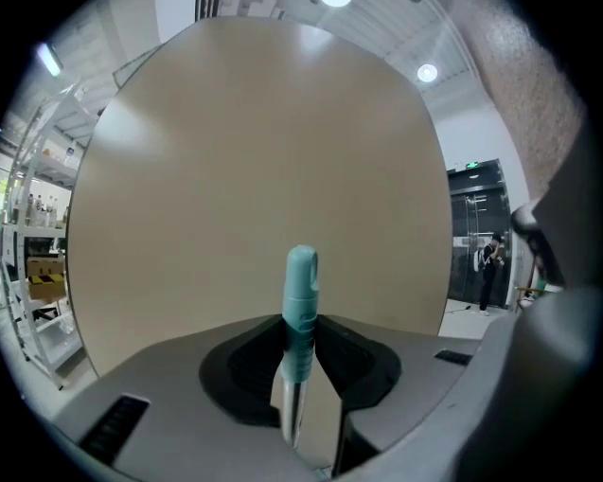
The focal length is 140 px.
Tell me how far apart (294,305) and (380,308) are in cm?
19.5

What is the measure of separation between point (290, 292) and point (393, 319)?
0.251 metres

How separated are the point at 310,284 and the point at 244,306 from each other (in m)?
0.103

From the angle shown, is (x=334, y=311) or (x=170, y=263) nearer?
(x=170, y=263)

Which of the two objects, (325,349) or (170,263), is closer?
(325,349)

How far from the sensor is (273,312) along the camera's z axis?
0.513 feet

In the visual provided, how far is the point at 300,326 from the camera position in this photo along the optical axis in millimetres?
89

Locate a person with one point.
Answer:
[490,267]

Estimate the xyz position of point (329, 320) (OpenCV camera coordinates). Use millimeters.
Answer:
(19, 53, 88)

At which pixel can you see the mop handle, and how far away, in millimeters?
(301,282), 86 millimeters

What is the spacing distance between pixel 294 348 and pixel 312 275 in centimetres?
6.0

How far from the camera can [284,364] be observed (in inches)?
3.79

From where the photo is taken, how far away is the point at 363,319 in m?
0.198

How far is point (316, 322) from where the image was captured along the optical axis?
0.306 ft

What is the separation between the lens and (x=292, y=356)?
0.307 ft

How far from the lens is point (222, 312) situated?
0.460ft

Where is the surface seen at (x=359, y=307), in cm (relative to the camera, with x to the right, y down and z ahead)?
(8.7, 10.0, 19.5)

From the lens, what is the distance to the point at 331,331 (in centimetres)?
7.5

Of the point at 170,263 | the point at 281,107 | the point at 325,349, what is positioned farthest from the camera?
the point at 281,107
